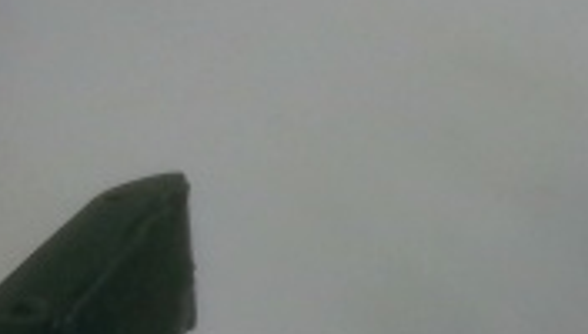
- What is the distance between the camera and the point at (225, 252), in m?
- The point at (225, 252) sits about 0.222m away.
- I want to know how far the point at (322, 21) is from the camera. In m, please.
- Approximately 0.284m.
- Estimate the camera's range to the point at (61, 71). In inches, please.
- Roughly 11.2in from the viewpoint.
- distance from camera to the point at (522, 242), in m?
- The point at (522, 242) sits about 0.210m away.
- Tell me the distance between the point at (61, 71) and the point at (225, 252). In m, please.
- ~0.109m
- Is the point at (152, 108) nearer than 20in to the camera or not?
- Yes
